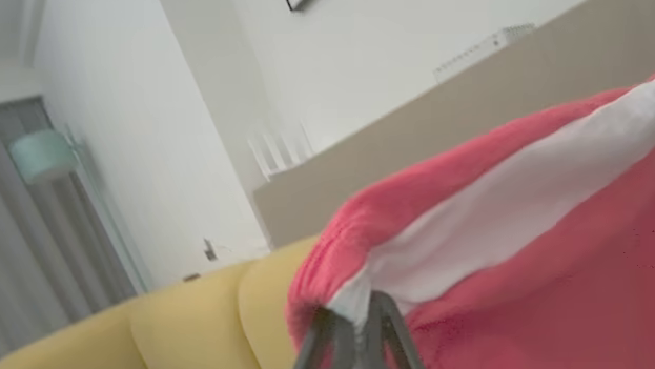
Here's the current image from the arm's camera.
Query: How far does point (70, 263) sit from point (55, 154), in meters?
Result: 0.763 m.
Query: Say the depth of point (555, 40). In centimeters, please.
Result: 94.6 cm.
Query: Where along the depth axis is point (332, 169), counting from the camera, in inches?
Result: 59.0 in.
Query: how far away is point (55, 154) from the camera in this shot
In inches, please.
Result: 114.8 in.
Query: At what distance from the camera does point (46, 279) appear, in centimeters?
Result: 317.5 cm.
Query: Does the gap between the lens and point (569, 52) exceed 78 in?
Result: No.
